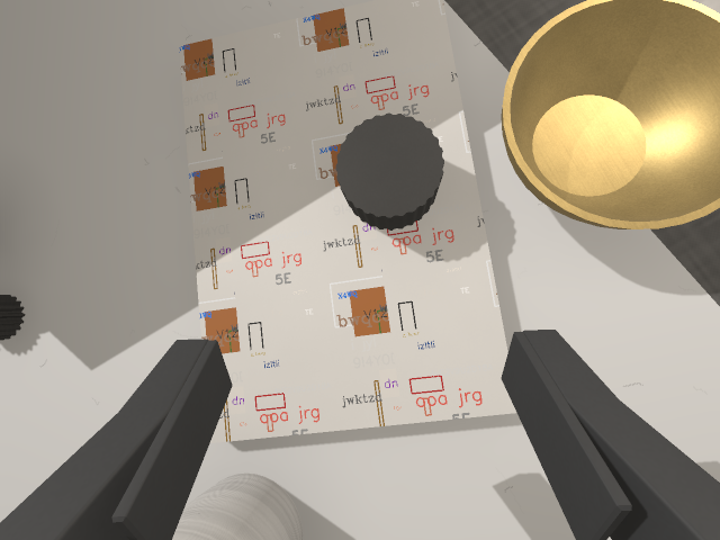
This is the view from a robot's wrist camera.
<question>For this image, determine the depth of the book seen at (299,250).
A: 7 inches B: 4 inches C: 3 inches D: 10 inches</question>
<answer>A</answer>
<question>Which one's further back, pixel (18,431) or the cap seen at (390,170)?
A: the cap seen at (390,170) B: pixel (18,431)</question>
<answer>B</answer>
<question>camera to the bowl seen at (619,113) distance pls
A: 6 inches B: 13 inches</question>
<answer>A</answer>
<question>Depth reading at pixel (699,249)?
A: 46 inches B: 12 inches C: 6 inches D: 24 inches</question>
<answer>C</answer>
